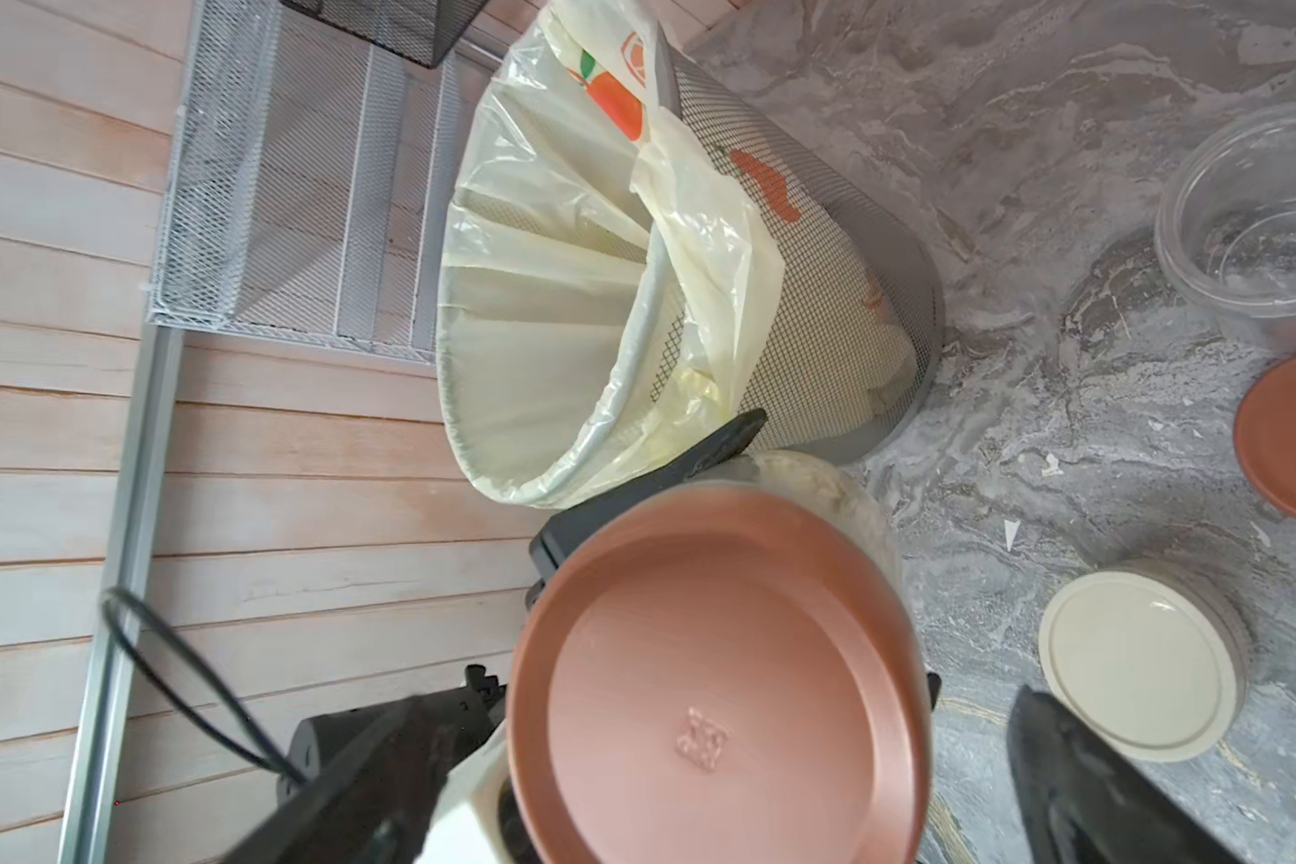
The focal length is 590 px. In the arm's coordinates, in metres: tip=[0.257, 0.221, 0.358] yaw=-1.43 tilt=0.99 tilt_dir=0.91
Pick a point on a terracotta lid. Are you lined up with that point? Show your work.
Terracotta lid: pixel (716, 715)
Spot straight below the gripper: (789, 713)
Gap right in the image ≈ -0.012 m
Gap up in the image ≈ -0.001 m
Image right, in the arm's axes = (cos(yaw), sin(yaw)) = (cos(-1.43), sin(-1.43)) = (0.140, -0.990)
Image up, in the arm's axes = (-sin(yaw), cos(yaw)) = (0.990, 0.140)
Move = gap right × image right + gap up × image up = -0.012 × (0.140, -0.990) + (-0.001) × (0.990, 0.140) = (-0.003, 0.012) m
Target = tip + move = (0.257, 0.221) + (-0.003, 0.012) = (0.254, 0.233) m
Distance to move = √((-0.003)² + 0.012²) = 0.012 m
Lined up (within 0.02 m)? 0.012 < 0.02, so yes
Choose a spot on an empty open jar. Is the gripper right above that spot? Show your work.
Empty open jar: pixel (1294, 229)
Spot straight below the gripper: (789, 713)
Gap right in the image ≈ 0.064 m
Gap up in the image ≈ 0.173 m
Image right, in the arm's axes = (cos(yaw), sin(yaw)) = (cos(-1.43), sin(-1.43)) = (0.140, -0.990)
Image up, in the arm's axes = (-sin(yaw), cos(yaw)) = (0.990, 0.140)
Move = gap right × image right + gap up × image up = 0.064 × (0.140, -0.990) + 0.173 × (0.990, 0.140) = (0.180, -0.039) m
Target = tip + move = (0.257, 0.221) + (0.180, -0.039) = (0.437, 0.182) m
Distance to move = √(0.180² + (-0.039)²) = 0.184 m
Lined up (within 0.02 m)? 0.184 ≥ 0.02, so no
